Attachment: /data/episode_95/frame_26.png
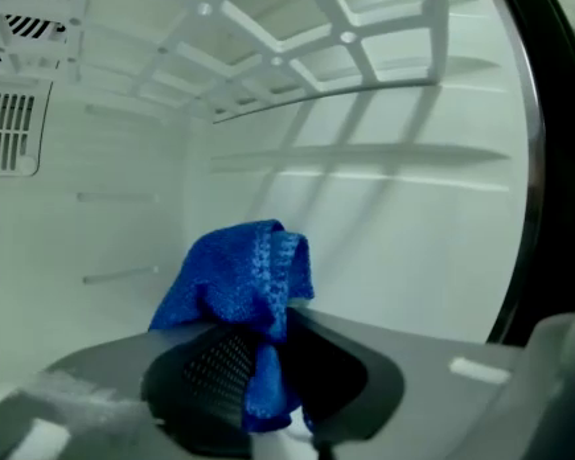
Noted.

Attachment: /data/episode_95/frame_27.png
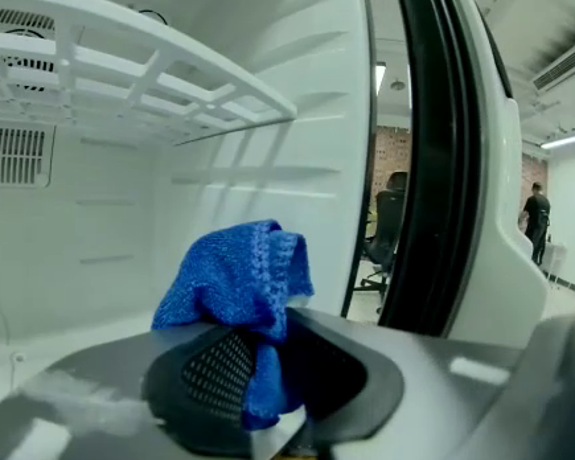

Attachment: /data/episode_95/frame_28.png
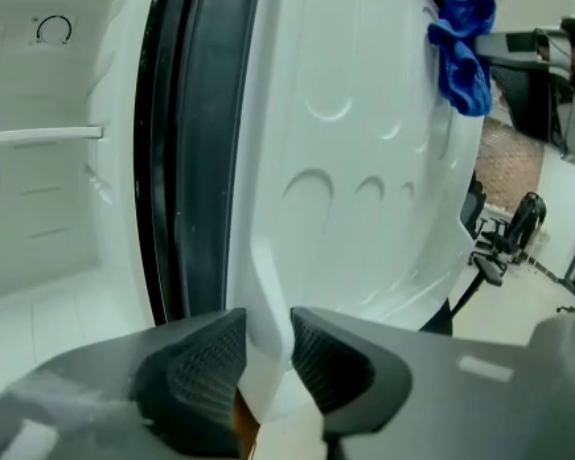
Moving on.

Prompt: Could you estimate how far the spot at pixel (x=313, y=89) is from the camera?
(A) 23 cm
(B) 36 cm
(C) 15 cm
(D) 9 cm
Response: D

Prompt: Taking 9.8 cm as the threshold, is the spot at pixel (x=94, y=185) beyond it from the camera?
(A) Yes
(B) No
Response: A

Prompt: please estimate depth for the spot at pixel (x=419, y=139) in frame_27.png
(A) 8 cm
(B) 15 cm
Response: A

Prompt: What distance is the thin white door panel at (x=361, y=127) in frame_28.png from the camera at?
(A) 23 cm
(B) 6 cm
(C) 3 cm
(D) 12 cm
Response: D

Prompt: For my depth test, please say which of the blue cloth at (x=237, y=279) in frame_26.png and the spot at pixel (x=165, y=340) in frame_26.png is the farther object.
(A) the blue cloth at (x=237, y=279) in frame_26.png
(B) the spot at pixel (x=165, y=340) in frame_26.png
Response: A

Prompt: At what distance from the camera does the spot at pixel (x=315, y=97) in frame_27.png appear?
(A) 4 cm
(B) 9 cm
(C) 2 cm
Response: B

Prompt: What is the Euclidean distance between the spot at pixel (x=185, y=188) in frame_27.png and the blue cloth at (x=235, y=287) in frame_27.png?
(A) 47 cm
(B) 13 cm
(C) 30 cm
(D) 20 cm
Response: B

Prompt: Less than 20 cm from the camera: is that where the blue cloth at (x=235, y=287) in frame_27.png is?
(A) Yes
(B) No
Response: A

